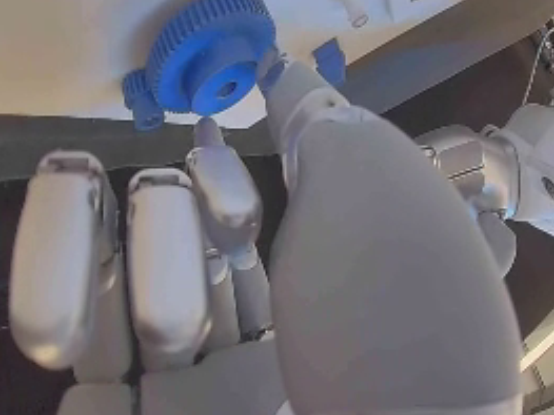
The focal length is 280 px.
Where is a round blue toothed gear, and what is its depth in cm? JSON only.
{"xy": [203, 60], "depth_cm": 11.4}
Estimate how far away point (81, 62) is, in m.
0.099
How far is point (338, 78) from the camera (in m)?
0.190
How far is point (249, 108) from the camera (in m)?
0.249
